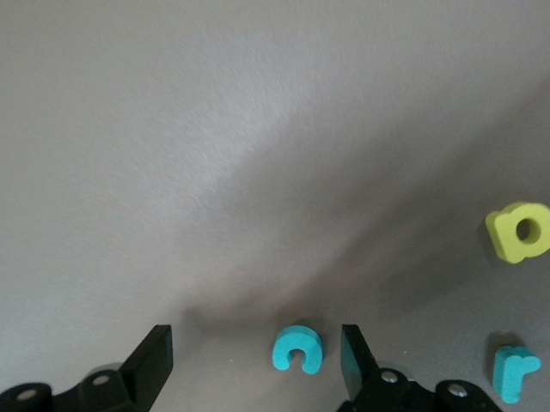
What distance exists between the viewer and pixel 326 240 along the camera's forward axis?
0.525ft

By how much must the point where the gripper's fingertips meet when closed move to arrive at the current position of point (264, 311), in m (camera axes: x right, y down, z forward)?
(0.004, -0.011, 0.003)

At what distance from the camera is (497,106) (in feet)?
0.480

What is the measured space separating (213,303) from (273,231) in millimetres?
49

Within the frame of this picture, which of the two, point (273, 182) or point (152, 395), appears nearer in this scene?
point (152, 395)

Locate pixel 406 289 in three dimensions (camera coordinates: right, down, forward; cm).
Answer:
(6.3, 3.9, 16.1)

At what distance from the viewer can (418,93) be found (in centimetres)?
14.8

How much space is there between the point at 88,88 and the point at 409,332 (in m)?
0.196

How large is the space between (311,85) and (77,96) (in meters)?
0.112

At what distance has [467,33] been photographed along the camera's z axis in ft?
0.470

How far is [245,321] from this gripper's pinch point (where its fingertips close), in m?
0.009

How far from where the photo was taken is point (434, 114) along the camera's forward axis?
149 millimetres

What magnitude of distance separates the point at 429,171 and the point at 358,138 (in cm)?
3.6

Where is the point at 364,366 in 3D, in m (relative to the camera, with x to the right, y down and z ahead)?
(0.031, 0.055, 0.117)

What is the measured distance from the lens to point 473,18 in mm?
142

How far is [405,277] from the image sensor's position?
0.160m

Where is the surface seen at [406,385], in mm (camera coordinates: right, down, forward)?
(40, 55, 104)

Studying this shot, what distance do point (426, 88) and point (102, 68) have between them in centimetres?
15.0

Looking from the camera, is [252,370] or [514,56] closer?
[514,56]

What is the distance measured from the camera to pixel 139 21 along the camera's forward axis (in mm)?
153

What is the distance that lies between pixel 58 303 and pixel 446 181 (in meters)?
0.205

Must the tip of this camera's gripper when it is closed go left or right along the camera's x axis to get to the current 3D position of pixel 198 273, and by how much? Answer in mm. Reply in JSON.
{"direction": "left", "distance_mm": 29}

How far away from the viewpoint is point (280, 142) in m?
0.155

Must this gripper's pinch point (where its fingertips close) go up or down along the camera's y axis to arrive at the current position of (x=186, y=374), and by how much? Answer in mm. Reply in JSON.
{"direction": "down", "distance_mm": 25}
